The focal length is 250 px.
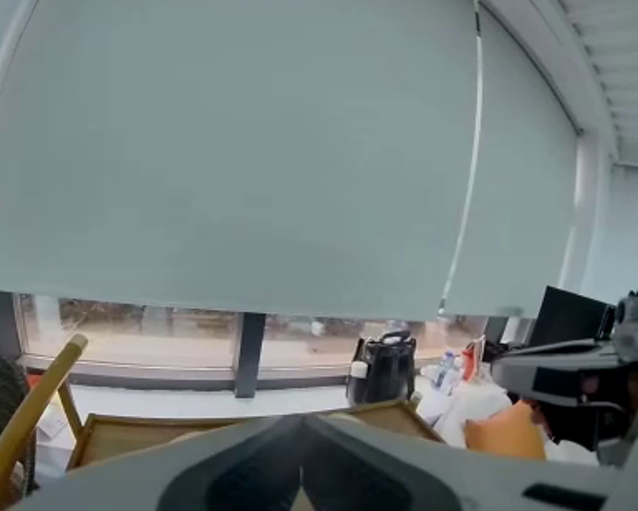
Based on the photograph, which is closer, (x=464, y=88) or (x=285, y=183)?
(x=285, y=183)

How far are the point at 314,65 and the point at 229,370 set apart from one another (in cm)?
112.1

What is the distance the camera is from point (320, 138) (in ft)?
2.467

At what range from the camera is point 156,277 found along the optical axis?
23.92 inches

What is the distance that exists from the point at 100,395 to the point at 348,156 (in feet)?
3.853

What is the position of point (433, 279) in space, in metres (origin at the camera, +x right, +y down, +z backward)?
(0.498, 0.095, -1.045)

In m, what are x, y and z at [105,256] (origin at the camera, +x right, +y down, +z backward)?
(-0.571, -0.016, -0.542)

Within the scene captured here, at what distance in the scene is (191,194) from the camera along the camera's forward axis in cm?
62.3

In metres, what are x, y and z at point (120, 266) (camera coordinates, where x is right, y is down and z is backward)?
(-0.536, 0.014, -0.562)

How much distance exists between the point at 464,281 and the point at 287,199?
3.158 ft

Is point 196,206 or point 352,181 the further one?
point 352,181

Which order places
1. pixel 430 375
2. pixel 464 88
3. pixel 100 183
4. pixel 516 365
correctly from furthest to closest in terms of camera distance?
pixel 430 375 > pixel 464 88 > pixel 100 183 > pixel 516 365

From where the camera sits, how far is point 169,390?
737mm

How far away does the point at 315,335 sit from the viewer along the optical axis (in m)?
1.182

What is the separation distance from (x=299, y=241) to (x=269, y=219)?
113mm

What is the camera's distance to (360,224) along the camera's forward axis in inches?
33.41

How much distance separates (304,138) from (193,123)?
0.316 metres

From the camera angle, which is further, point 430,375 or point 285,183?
point 430,375

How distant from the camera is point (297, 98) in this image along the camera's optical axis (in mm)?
706

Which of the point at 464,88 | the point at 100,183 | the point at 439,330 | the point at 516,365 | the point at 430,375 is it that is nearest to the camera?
the point at 516,365

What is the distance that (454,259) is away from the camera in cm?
109.5

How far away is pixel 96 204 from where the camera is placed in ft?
1.703

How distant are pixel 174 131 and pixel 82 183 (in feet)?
0.929
